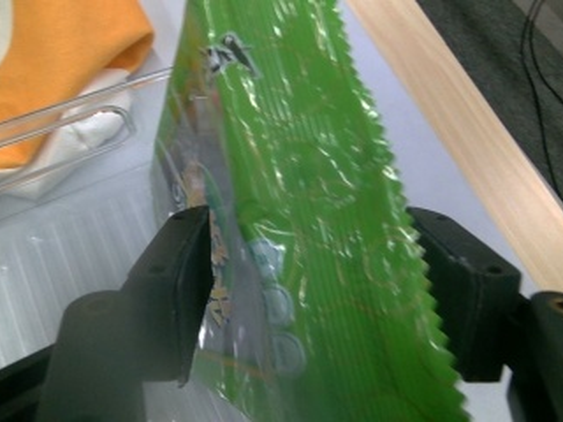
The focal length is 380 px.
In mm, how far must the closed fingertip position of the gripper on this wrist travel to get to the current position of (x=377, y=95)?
164

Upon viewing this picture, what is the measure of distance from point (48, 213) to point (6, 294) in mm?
44

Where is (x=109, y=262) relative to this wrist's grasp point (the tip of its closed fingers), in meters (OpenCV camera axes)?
(-0.095, 0.021, 0.084)

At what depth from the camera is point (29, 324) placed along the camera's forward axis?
7.25 inches

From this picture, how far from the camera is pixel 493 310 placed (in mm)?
72

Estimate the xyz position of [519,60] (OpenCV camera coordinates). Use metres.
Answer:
(0.661, -0.418, 1.069)

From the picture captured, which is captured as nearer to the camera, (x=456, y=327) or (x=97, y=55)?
(x=456, y=327)

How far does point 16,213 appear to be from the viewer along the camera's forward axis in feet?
0.641

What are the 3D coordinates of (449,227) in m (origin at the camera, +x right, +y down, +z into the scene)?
(0.039, 0.004, 0.089)

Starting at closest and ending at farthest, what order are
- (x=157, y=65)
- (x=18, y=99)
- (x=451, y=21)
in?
(x=18, y=99) → (x=157, y=65) → (x=451, y=21)

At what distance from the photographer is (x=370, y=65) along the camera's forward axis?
0.251 m

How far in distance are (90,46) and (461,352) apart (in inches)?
8.01

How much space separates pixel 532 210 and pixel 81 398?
0.933 ft

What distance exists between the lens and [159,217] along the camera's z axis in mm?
193

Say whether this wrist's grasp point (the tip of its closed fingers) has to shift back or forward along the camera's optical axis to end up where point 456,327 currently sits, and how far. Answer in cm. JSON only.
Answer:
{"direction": "back", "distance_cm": 3.7}

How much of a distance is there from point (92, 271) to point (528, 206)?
0.272m

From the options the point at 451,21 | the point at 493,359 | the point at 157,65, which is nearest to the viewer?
the point at 493,359

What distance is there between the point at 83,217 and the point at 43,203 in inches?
0.89

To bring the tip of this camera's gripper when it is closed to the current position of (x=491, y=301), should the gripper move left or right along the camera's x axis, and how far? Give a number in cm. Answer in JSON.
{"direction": "right", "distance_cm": 3.3}

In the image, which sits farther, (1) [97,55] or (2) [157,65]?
(2) [157,65]

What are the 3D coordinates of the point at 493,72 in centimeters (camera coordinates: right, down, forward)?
(57.8, -37.7, 105.0)

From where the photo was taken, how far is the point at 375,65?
0.251 m

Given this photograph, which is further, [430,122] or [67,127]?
[430,122]

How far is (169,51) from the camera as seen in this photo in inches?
9.15

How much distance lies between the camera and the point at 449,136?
0.259 meters

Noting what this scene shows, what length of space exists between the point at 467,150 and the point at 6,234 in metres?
0.280

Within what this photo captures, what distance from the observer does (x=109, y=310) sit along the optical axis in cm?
6.6
